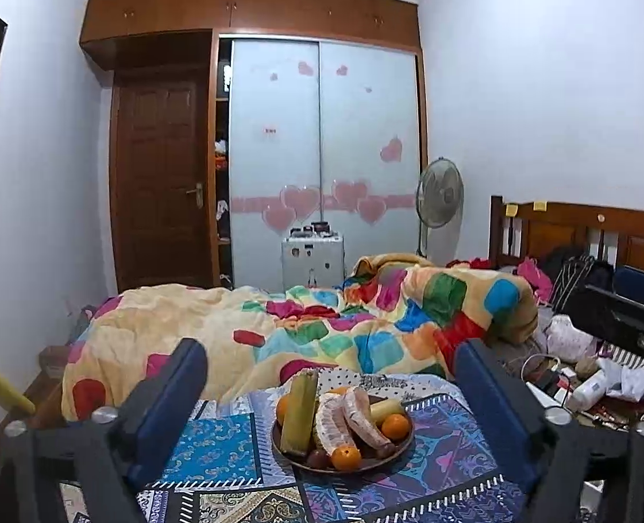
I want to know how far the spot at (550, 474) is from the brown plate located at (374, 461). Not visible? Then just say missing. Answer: 0.37 m
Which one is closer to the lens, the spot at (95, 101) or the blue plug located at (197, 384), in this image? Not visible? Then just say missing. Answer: missing
